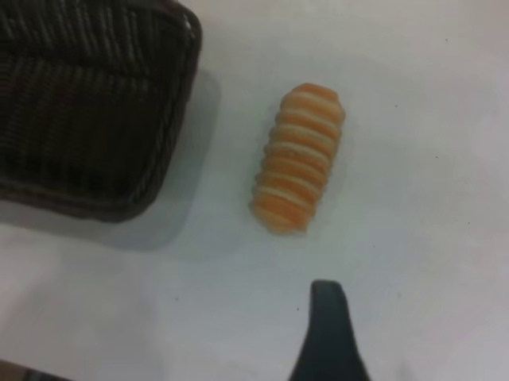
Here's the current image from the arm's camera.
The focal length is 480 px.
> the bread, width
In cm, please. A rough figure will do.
Roughly 6 cm.
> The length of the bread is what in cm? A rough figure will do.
Roughly 14 cm.
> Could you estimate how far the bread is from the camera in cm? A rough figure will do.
Roughly 42 cm.
